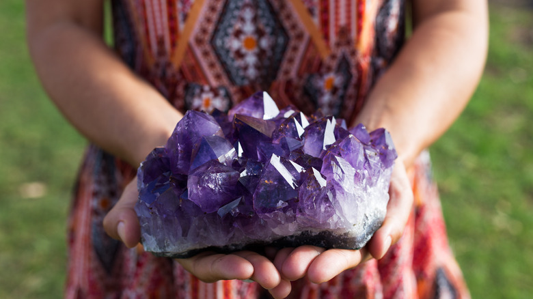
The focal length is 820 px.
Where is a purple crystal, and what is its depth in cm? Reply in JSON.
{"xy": [262, 182], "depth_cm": 56.0}
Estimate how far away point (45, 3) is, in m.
0.713
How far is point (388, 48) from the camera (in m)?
0.726
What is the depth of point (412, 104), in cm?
66.2
